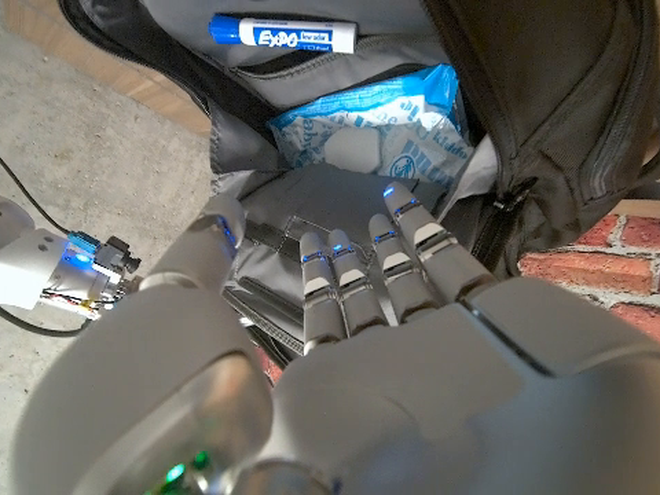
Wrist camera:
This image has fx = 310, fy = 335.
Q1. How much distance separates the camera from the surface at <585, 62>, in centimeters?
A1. Approx. 13.9 centimeters.

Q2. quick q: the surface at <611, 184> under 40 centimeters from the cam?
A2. Yes.

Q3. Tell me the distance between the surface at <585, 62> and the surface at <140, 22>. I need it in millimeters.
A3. Approx. 315 millimeters.

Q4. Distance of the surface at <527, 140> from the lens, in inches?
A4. Approx. 6.1 inches.

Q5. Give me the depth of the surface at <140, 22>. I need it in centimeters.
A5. Approx. 26.1 centimeters.

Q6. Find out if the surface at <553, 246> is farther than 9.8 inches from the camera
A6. Yes.

